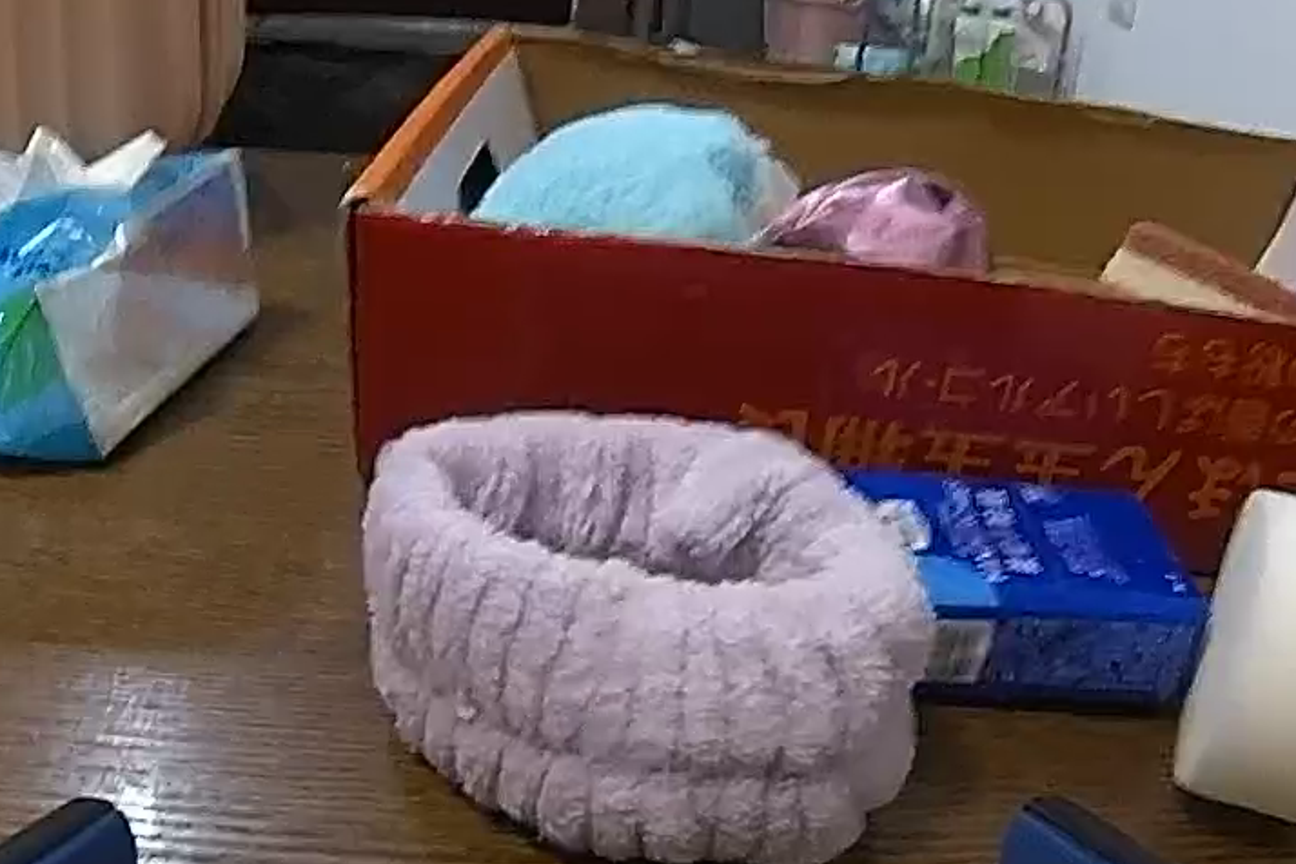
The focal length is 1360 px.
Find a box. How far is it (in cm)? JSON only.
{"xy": [942, 374], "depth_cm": 29.2}
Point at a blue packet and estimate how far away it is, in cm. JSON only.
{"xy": [1035, 581], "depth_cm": 25.9}
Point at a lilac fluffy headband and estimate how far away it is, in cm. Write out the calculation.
Position in the image: (636, 628)
Edges: (367, 618), (928, 661)
Size in pixels = sqrt((928 - 367)^2 + (661 - 618)^2) = 563 px
Physical size: about 9.3 cm
Depth = focal length * physical size / size in pixels = 1360 * 9.3 / 563 = 22.5 cm
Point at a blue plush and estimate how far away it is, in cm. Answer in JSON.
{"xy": [636, 167], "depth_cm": 31.9}
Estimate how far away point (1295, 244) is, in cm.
47.1
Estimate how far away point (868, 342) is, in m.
0.290
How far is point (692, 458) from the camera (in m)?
0.241
